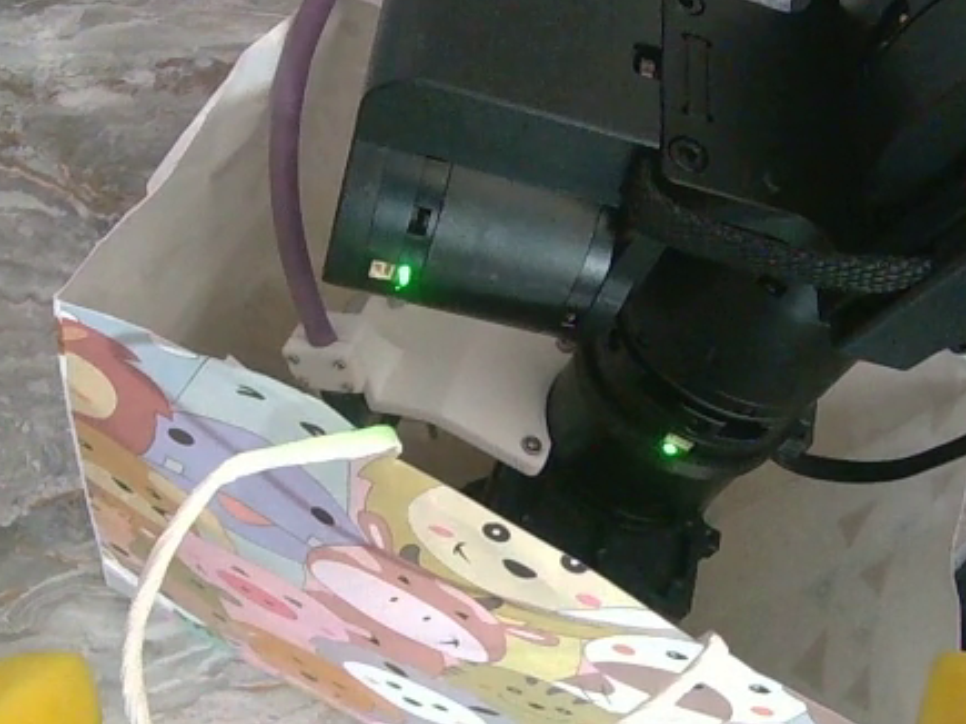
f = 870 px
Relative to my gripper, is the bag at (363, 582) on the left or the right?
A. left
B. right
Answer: A
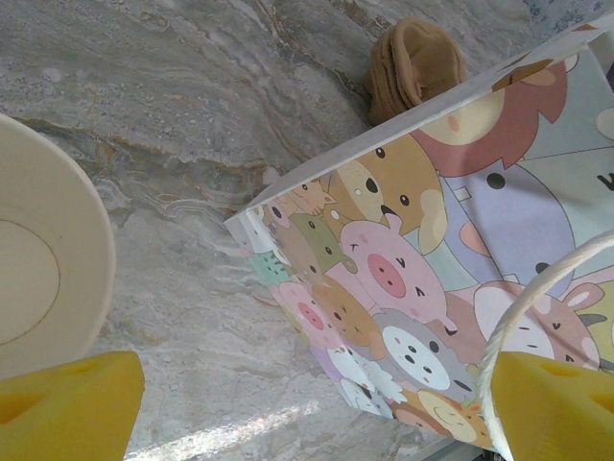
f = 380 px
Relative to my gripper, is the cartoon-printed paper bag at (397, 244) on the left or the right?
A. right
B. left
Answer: A
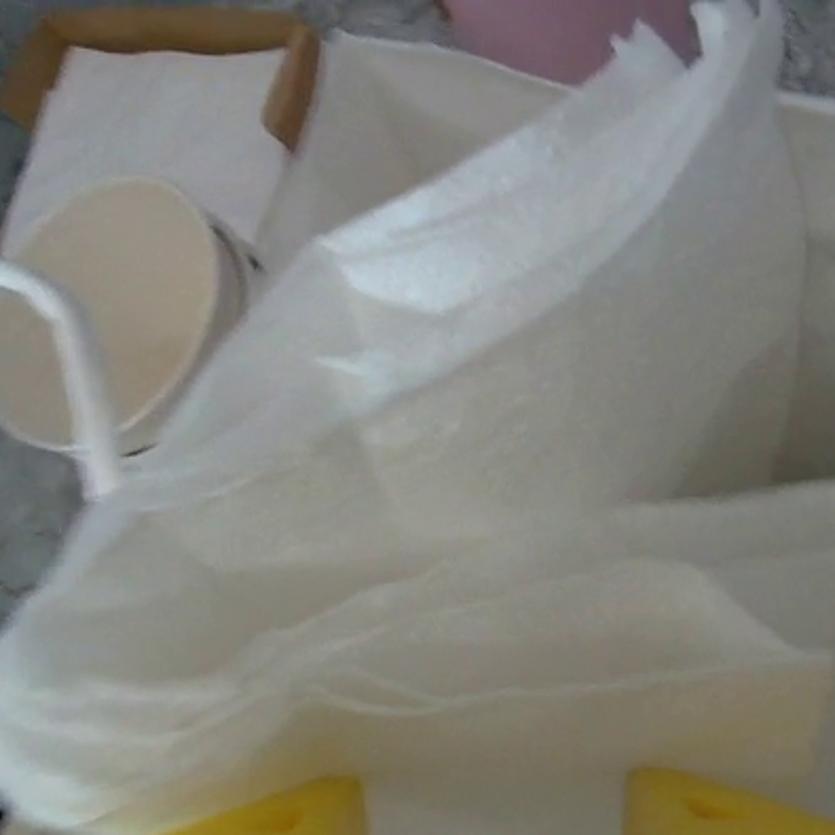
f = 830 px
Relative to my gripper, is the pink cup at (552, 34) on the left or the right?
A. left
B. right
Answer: B
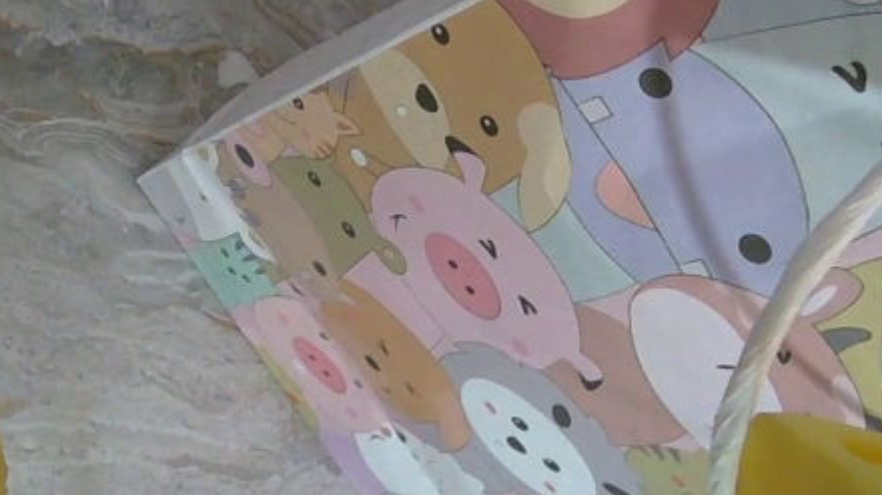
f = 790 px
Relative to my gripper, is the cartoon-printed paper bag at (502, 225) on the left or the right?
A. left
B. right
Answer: B
